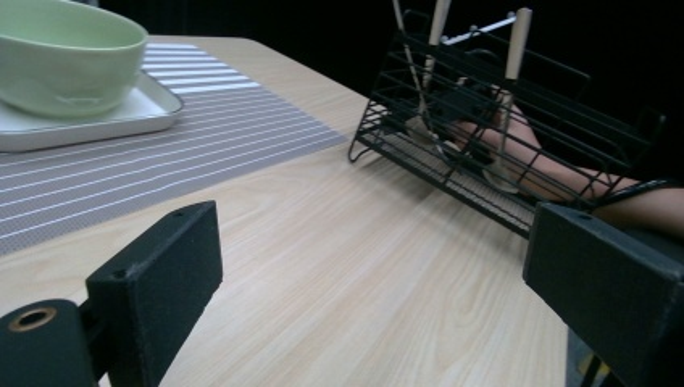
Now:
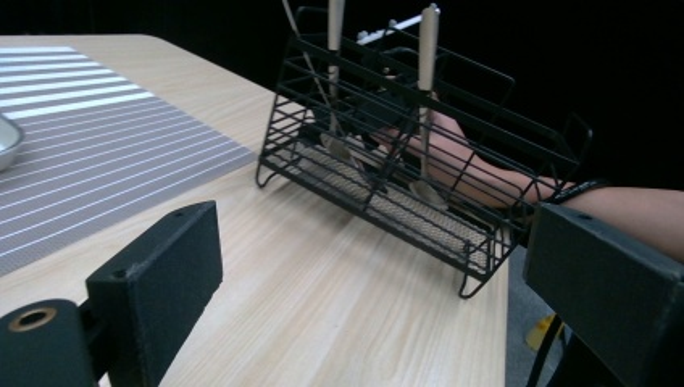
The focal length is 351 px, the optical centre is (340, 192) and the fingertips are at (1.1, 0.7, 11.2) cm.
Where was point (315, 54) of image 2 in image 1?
[416, 48]
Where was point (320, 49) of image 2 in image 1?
[422, 43]
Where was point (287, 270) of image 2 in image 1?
[375, 227]
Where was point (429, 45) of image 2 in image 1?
[520, 38]
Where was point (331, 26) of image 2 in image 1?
[434, 24]
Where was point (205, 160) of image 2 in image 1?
[306, 137]
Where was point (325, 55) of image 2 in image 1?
[426, 49]
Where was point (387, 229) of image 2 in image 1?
[464, 201]
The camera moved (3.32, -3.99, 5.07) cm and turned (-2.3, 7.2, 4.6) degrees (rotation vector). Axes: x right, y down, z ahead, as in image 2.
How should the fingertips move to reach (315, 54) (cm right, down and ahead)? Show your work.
Match in image 1: (416, 48)
Lens distortion: small
Corrected for the turn = (416, 48) rotated by (2.3, -7.2, -4.6) degrees = (360, 30)
Parallax in x = 360 - 315 = 45 px
Pixels from centre = 360 - 340 = 20 px
Depth = (focal length * move right - pixels from centre * move ahead) / parallax = (351 * 3.32 - 20 * 5.07) / 45 = (1165.32 - 101.4) / 45 = 1063.92 / 45 = 23.6 cm
Right of the camera = (x - centre x) * depth / focal length = (315 - 340) * 23.6 / 351 = -1.7 cm
Down from the camera = (y - centre y) * depth / focal length = (54 - 192) * 23.6 / 351 = -9.3 cm
Offset = (right, down, depth) - fingertips = (-1.7, -9.3, 23.6) - (1.1, 0.7, 11.2) = (-2.8, -10.0, 12.4) cm
Would the fingertips close on that exact spot? no
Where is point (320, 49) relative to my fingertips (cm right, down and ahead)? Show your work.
Match in image 1: (422, 43)
Lens distortion: small
Corrected for the turn = (422, 43) rotated by (2.3, -7.2, -4.6) degrees = (365, 25)
Parallax in x = 365 - 320 = 45 px
Pixels from centre = 365 - 340 = 25 px
Depth = (focal length * move right - pixels from centre * move ahead) / parallax = (351 * 3.32 - 25 * 5.07) / 45 = (1165.32 - 126.75) / 45 = 1038.57 / 45 = 23.1 cm
Right of the camera = (x - centre x) * depth / focal length = (320 - 340) * 23.1 / 351 = -1.3 cm
Down from the camera = (y - centre y) * depth / focal length = (49 - 192) * 23.1 / 351 = -9.4 cm
Offset = (right, down, depth) - fingertips = (-1.3, -9.4, 23.1) - (1.1, 0.7, 11.2) = (-2.4, -10.1, 11.9) cm
Would the fingertips close on that exact spot? no
